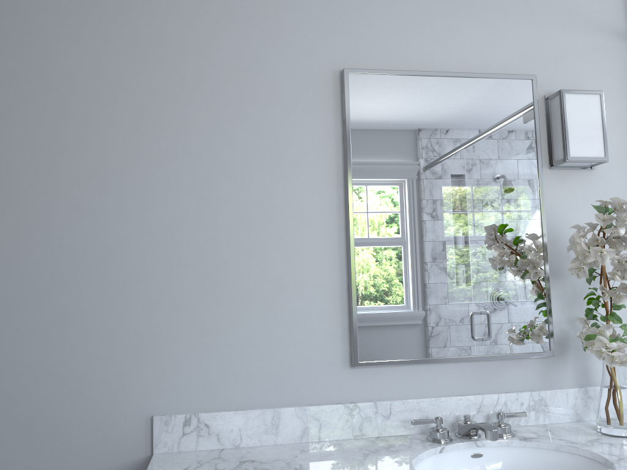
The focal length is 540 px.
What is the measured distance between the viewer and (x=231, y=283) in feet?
5.60

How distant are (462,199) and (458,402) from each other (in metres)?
0.67

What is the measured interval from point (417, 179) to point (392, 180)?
85 millimetres

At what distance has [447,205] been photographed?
5.96 feet

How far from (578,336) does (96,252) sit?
5.02 feet

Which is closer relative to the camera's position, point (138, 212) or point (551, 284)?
point (138, 212)

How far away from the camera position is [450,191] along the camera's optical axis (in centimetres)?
182

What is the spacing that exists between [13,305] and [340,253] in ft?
3.28

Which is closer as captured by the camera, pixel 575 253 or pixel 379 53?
pixel 575 253

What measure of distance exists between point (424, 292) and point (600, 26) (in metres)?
1.21

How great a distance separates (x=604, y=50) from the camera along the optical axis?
2.00 meters

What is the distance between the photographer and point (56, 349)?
5.28 ft

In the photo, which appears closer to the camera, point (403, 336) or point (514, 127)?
point (403, 336)

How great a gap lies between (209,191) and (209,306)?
14.3 inches

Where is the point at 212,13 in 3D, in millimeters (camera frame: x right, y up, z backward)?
(-330, 724, -1777)

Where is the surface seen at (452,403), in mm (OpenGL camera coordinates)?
(453, -548, -1764)

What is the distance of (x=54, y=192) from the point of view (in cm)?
165

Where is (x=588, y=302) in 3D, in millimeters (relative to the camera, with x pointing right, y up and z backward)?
(883, -216, -1746)

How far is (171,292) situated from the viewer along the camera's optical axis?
1676 millimetres

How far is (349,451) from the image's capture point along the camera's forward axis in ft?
5.18

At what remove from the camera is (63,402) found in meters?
1.60
